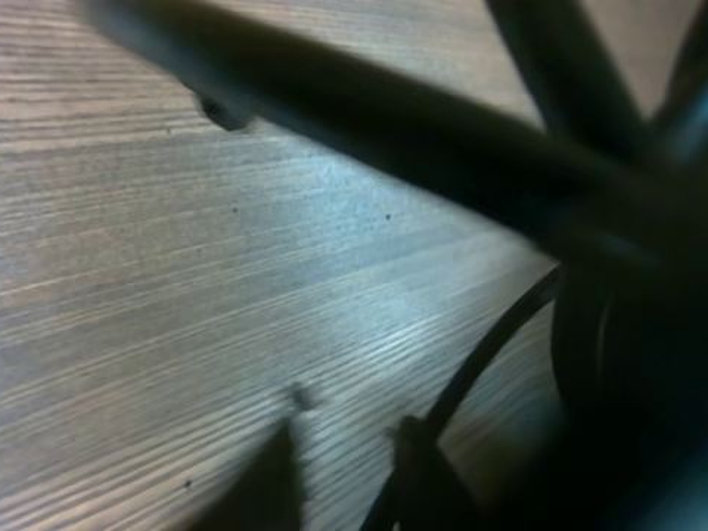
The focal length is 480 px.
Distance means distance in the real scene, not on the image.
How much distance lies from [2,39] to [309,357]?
0.18 metres

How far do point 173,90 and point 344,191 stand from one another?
9.7 cm

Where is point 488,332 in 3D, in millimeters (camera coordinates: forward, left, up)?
(371, -105, -52)

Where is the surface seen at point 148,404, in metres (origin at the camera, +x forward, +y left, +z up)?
(0.202, 0.087, -0.059)

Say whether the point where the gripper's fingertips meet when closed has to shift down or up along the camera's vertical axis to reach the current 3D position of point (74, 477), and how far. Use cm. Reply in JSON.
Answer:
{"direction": "down", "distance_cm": 4.9}

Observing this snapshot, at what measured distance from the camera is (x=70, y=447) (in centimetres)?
18.4

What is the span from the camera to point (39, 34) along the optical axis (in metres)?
0.16

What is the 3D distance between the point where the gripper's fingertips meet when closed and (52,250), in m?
0.14

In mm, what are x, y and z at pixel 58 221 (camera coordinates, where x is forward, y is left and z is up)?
(169, 105, 15)

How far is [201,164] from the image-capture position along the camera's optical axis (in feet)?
0.66

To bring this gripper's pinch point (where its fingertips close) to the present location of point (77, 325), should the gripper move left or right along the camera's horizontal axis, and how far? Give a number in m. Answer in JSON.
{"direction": "left", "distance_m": 0.103}

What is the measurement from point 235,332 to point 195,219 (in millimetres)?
57

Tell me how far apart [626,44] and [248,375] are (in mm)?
459

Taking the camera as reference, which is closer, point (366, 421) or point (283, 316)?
point (283, 316)

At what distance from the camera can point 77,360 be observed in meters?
0.18

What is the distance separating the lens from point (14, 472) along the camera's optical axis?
17.3 centimetres

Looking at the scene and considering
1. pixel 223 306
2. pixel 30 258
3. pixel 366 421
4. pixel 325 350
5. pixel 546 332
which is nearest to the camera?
pixel 30 258

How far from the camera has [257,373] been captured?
236 millimetres

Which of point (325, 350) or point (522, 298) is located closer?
point (325, 350)

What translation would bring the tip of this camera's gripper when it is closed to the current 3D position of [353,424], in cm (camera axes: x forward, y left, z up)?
(19.2, 0.1, -6.2)

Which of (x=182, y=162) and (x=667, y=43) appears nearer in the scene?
(x=182, y=162)

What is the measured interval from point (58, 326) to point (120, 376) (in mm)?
32

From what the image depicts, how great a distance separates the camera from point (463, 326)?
1.143 feet

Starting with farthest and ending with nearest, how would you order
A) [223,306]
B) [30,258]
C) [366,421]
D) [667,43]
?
[667,43], [366,421], [223,306], [30,258]

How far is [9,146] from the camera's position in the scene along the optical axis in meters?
0.16

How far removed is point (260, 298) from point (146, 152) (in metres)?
0.08

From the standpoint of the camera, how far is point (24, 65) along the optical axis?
156 mm
